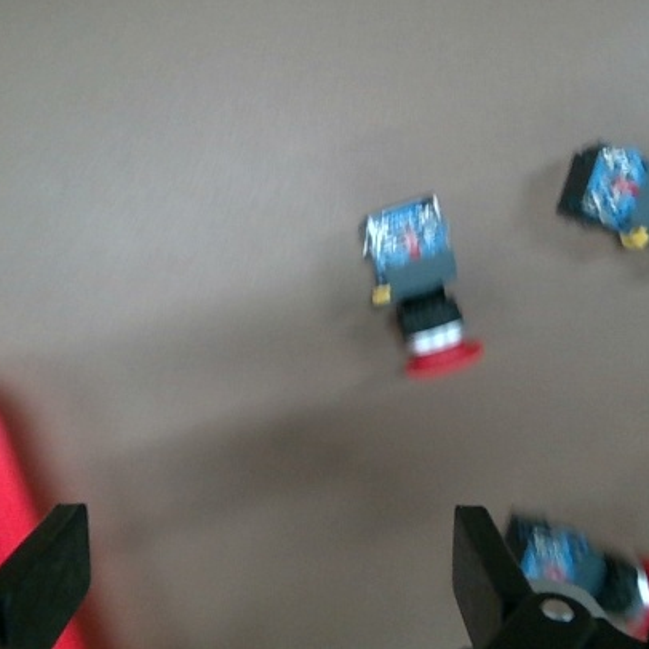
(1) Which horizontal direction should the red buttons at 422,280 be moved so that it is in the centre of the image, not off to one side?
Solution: Left
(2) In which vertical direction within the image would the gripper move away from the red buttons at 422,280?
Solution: Down
